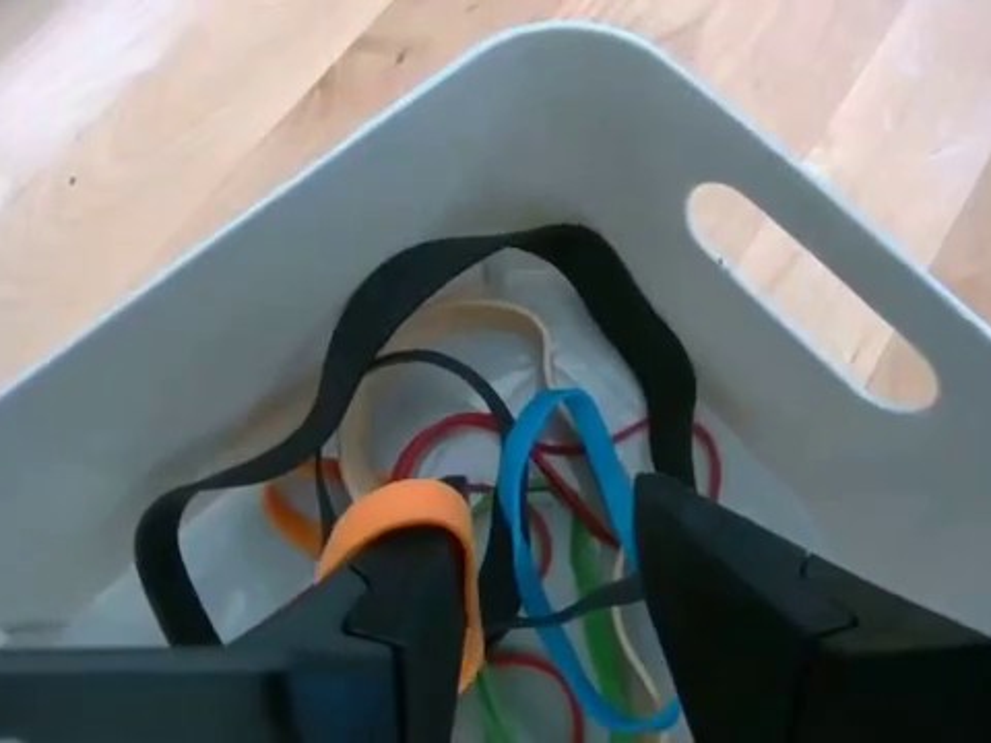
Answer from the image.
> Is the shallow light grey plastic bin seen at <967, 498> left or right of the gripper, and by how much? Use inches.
Maybe 3.1 inches right.
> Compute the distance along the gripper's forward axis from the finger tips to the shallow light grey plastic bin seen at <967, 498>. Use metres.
About 0.010 metres along the axis.
